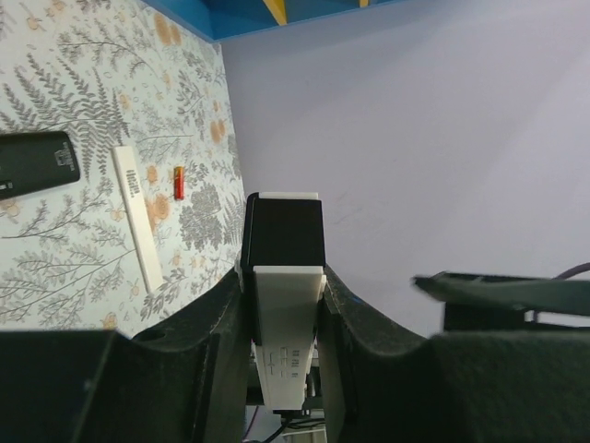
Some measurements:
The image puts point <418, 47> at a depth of 0.679 meters.
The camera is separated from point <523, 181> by 0.694 meters.
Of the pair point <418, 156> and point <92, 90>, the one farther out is point <418, 156>.
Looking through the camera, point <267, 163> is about 0.772 meters away.
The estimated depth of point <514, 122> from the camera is 0.676 meters.
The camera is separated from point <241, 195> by 0.732 meters.
